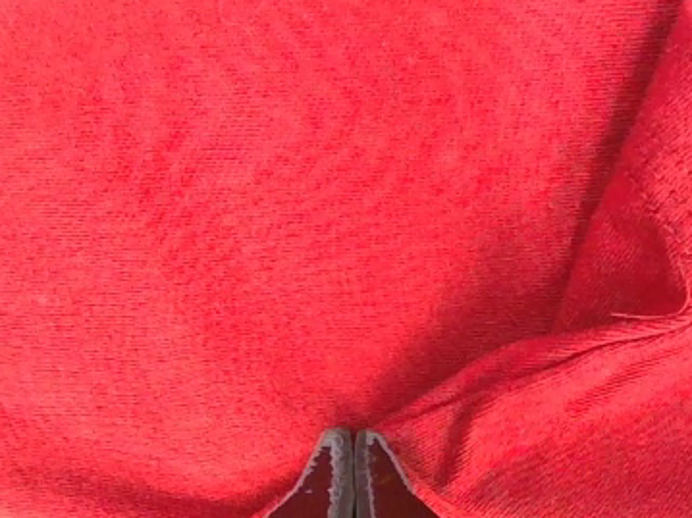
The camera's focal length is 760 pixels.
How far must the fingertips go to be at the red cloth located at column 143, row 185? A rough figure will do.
It measures 0.06 m.
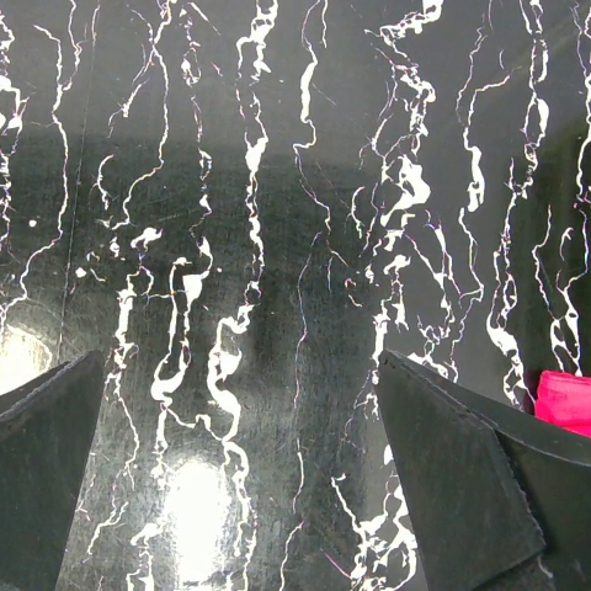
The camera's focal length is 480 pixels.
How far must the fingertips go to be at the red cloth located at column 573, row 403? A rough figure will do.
It measures 0.33 m.
